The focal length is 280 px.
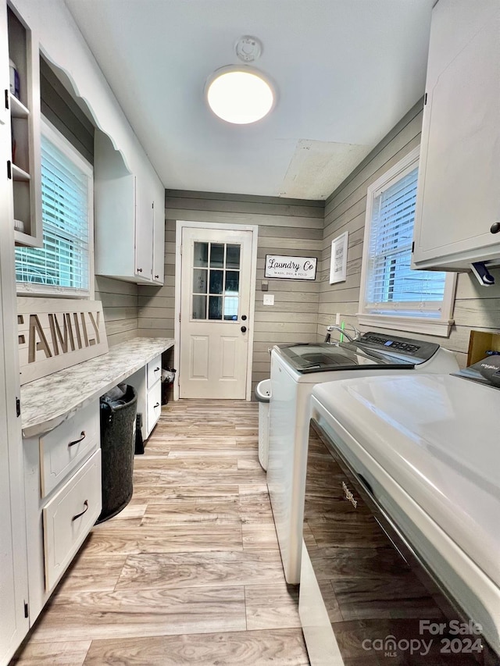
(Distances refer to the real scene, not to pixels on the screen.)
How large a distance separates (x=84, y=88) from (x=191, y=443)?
7.90ft

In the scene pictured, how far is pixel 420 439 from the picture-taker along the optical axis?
19.9 inches

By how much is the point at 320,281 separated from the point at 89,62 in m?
2.71

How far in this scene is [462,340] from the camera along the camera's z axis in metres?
1.30

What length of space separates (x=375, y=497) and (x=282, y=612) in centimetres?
101

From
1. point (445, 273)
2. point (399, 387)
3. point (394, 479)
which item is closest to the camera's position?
point (394, 479)

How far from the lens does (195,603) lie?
44.5 inches

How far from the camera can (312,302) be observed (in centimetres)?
343

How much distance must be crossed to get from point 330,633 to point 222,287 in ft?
9.88

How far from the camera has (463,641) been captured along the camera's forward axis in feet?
1.04

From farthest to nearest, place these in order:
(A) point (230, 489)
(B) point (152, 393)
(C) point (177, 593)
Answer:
(B) point (152, 393) → (A) point (230, 489) → (C) point (177, 593)

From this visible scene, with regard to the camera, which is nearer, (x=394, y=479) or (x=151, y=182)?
(x=394, y=479)

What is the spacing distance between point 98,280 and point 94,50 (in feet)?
4.48

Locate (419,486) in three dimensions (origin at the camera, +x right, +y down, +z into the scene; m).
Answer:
(0.25, 0.23, 0.42)

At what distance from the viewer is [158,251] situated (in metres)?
2.96

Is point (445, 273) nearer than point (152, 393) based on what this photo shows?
Yes

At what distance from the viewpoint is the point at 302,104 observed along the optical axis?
5.71ft

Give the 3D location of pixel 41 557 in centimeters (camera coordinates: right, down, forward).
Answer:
(-72, 78, 96)

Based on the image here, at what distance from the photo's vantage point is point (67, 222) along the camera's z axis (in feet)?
6.02

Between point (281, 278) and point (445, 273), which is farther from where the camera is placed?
point (281, 278)

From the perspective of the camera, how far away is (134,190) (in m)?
2.20

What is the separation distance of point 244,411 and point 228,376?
0.50m

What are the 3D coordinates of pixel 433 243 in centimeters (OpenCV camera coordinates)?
(71, -34, 108)
